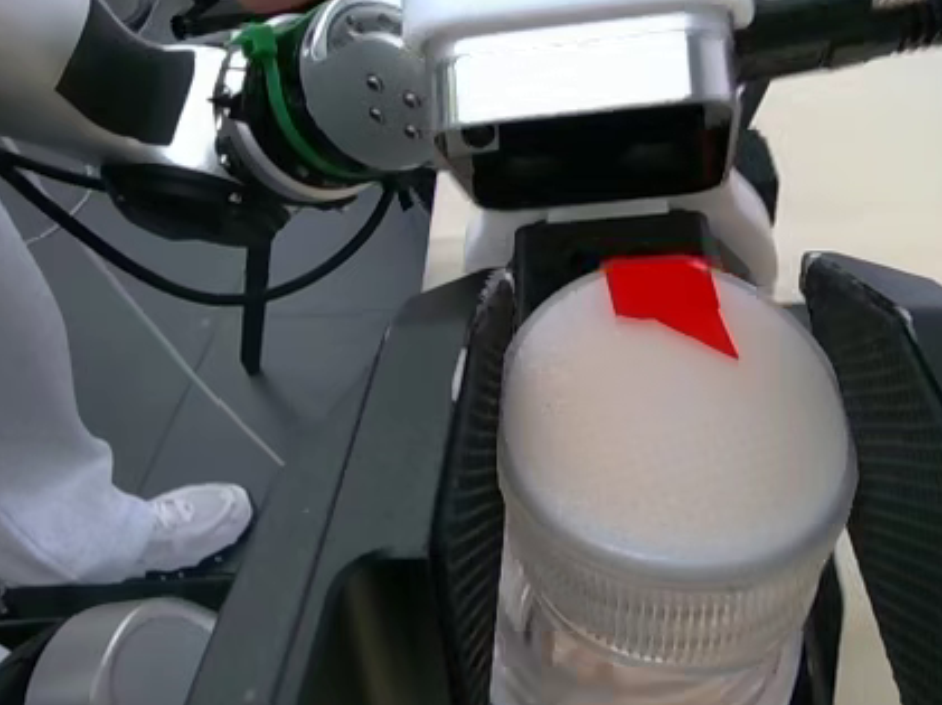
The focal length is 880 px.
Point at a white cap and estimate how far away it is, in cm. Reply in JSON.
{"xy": [679, 477], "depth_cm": 8.1}
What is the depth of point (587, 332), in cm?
9.2
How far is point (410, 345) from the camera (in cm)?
8.0
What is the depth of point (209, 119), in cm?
30.3
